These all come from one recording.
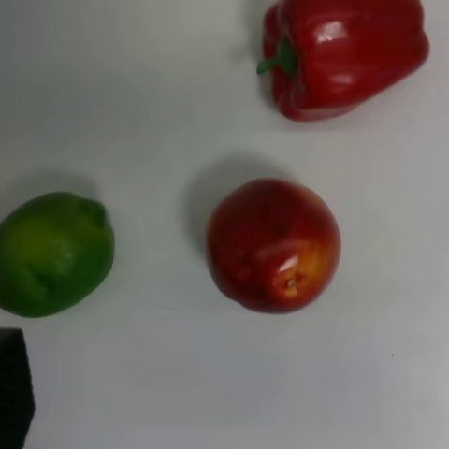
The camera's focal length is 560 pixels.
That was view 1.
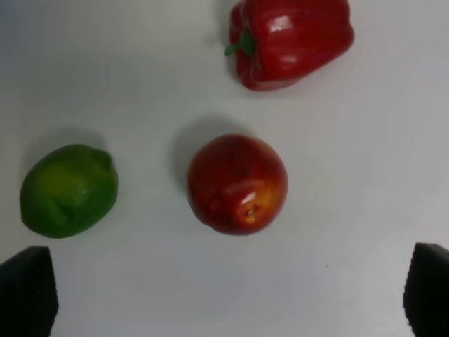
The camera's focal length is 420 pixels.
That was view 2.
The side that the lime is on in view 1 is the left.
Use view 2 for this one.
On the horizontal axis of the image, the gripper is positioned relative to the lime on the right.
